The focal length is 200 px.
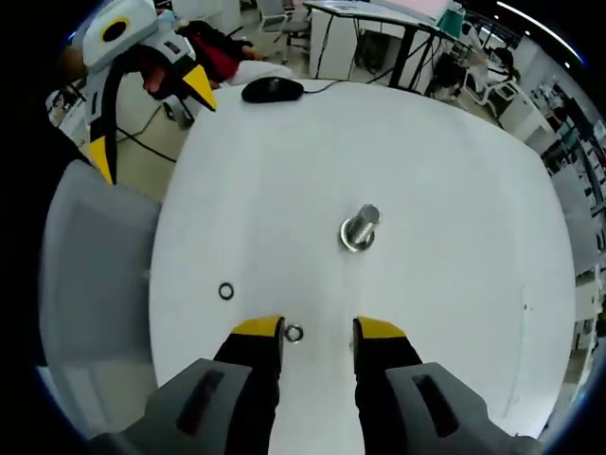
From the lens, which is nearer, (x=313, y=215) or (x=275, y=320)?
(x=275, y=320)

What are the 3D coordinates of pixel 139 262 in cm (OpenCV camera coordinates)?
(-22.7, 4.0, 19.5)

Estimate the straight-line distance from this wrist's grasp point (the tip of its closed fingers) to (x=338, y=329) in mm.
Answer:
71

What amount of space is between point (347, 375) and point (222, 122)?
1.288 feet

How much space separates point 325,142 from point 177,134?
1711 mm

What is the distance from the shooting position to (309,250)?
209 millimetres

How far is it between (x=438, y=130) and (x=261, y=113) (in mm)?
324

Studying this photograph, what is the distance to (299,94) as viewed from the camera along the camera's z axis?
0.943 feet

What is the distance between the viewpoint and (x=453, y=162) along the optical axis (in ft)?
0.86

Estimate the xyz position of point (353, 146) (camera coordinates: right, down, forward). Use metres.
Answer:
(0.061, -0.120, 0.260)

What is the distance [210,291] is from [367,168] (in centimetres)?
24.1

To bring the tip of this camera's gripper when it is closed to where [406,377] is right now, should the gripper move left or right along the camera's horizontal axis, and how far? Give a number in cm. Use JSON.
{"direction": "right", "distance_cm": 2.8}

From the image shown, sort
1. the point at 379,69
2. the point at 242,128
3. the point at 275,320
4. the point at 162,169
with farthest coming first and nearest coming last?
1. the point at 379,69
2. the point at 162,169
3. the point at 242,128
4. the point at 275,320

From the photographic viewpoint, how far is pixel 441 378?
4.3 centimetres

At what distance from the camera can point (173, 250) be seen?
205 mm

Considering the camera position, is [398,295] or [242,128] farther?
[242,128]

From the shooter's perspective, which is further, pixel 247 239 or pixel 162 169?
pixel 162 169

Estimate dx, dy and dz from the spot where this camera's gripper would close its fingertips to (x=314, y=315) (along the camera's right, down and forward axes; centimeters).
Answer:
(0.1, 2.0, 6.2)

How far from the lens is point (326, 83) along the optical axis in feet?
1.04

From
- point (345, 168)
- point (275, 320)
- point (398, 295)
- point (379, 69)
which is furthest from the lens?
point (379, 69)

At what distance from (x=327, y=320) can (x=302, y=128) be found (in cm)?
25.7

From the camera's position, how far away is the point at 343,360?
0.17 meters

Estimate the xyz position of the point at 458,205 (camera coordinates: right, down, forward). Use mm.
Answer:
(218, -39, 235)

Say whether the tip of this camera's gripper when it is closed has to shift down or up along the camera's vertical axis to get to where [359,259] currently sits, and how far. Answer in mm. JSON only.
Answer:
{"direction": "up", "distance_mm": 33}

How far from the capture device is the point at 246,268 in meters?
0.20

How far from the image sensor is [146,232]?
0.688ft

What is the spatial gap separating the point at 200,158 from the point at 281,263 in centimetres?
19.9
